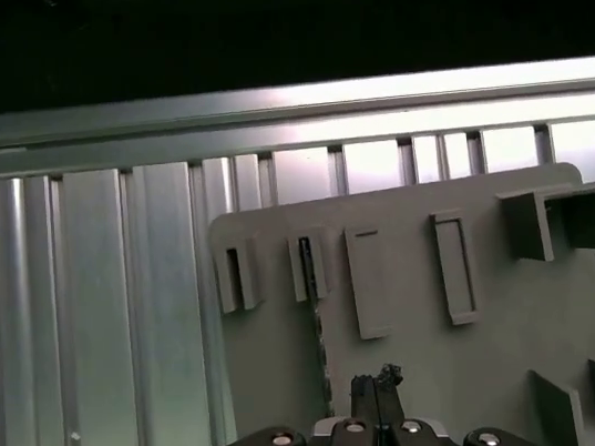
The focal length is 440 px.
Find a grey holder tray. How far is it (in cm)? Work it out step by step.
Pixel: (461, 282)
Opposite edges: (411, 187), (447, 428)
Apparent span = sqrt((447 - 411)**2 + (428 - 187)**2) = 244 px
Physical span ~ 13.1 cm
Distance from the camera = focal length * physical span / apparent span = 440 * 13.1 / 244 = 23.6 cm
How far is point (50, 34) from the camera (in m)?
0.96
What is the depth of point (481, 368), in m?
0.23
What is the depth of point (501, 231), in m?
0.24
